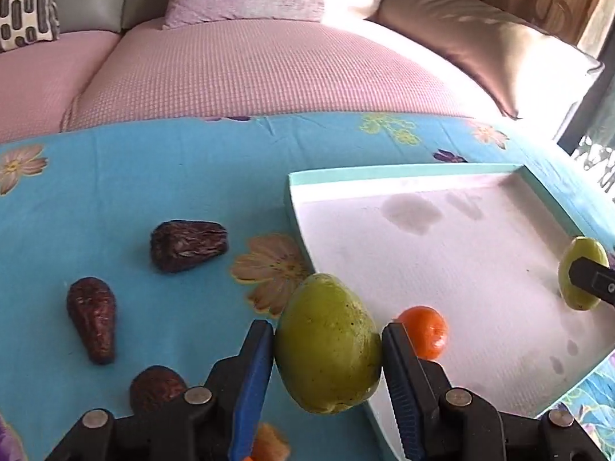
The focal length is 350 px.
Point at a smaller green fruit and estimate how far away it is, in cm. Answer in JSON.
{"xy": [579, 299], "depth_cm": 17.9}
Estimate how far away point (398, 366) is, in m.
0.091
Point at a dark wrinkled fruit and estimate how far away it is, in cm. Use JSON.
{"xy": [90, 297], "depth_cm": 17.5}
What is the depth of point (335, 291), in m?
0.118
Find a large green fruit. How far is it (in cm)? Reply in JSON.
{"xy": [328, 341], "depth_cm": 10.5}
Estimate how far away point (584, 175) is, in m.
0.458
